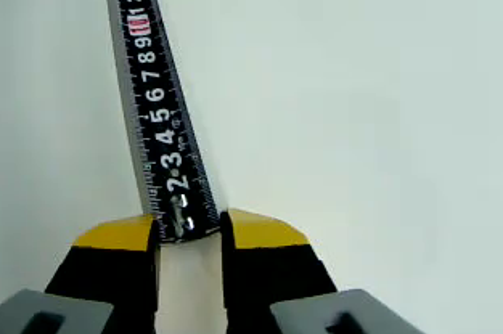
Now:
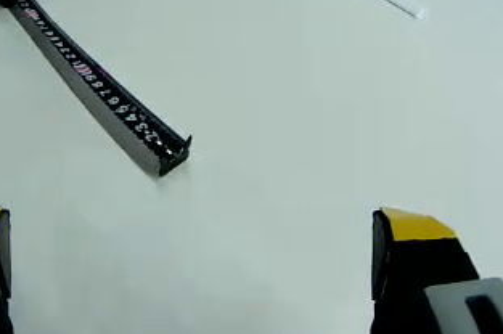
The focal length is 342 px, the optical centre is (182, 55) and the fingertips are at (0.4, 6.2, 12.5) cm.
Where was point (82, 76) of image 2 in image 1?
[128, 29]
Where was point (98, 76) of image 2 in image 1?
[153, 31]
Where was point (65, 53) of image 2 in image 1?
out of view
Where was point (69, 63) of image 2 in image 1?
[123, 7]
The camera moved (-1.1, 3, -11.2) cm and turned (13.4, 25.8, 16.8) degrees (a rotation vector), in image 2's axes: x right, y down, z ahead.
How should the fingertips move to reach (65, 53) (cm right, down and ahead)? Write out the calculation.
In image 1: out of view, so can't triangulate
Estimated depth ≈ 26.2 cm
Right of the camera ≈ -9.4 cm
Down from the camera ≈ -0.1 cm
From the fingertips = (right, down, depth) - fingertips = (-9.4, -0.1, 26.2) - (0.4, 6.2, 12.5) = (-9.8, -6.3, 13.7) cm
If I closed now, would that point be between the fingertips? no
